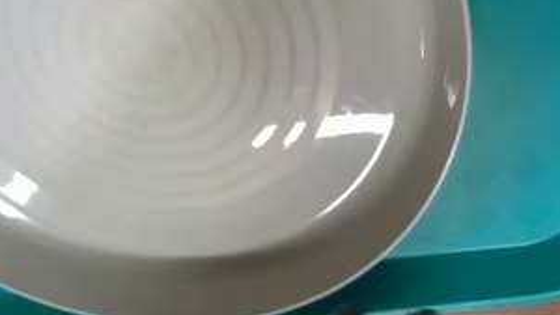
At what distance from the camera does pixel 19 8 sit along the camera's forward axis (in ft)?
0.603

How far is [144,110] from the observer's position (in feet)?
0.644

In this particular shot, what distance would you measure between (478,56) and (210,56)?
0.258ft

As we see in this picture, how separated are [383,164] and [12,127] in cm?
11.7

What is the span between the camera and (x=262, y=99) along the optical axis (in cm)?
18.7

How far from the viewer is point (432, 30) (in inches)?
6.49

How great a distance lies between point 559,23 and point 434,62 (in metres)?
0.037

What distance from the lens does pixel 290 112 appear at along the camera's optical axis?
188mm

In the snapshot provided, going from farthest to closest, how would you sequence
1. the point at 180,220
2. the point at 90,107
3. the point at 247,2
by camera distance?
the point at 180,220, the point at 90,107, the point at 247,2

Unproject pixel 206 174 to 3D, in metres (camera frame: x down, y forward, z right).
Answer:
(0.005, 0.206, -0.023)

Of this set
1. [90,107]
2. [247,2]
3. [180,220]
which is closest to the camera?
[247,2]

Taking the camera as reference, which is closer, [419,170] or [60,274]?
[419,170]

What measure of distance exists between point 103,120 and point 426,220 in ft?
0.358

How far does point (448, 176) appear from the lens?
7.60 inches

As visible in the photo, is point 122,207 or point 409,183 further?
point 122,207

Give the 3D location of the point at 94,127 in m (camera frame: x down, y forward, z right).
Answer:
(-0.010, 0.203, -0.057)

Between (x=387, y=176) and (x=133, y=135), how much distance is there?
8.1 centimetres

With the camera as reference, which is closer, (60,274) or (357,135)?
(357,135)

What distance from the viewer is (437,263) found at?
0.210 meters

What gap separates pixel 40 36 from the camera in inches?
7.39

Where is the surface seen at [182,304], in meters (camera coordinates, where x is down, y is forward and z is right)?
(0.050, 0.219, -0.032)

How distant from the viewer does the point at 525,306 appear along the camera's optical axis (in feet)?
0.729

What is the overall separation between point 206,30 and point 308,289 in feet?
0.292
